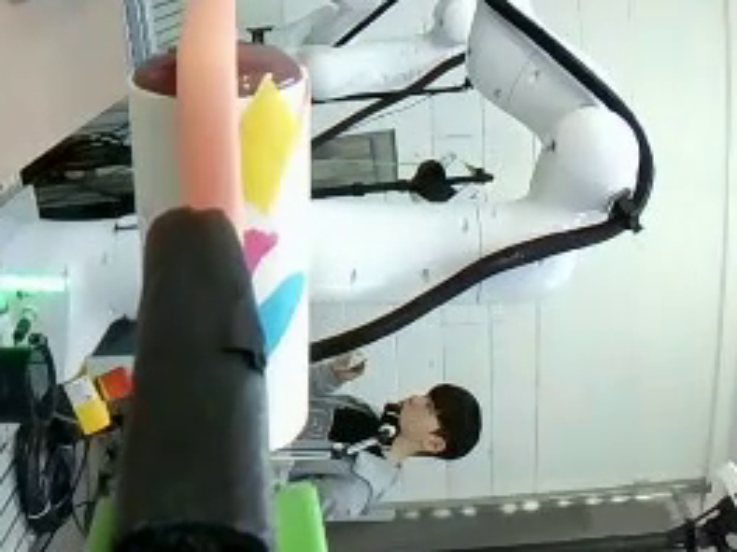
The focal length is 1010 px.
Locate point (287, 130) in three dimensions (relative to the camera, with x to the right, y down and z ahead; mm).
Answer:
(-17, -32, 220)

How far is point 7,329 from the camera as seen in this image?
3.406ft

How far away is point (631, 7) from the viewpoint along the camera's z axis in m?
3.952

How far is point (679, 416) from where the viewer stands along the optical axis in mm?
4500

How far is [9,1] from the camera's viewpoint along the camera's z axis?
79.1cm

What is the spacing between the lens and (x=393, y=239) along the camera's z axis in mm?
1033

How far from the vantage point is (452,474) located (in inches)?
184.62

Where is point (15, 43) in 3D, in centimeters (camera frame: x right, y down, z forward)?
(-29.5, -20.0, 80.5)

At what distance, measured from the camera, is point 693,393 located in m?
4.452

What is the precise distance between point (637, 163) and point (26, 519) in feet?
2.631

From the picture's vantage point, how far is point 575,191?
1067 millimetres

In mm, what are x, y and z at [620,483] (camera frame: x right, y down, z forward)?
(1213, 965, 4644)

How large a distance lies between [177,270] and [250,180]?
0.170 ft

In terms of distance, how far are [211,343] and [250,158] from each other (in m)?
0.076

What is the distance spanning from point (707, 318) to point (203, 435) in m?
4.468

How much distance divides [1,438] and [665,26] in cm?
353.6

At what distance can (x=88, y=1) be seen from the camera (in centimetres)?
103.7
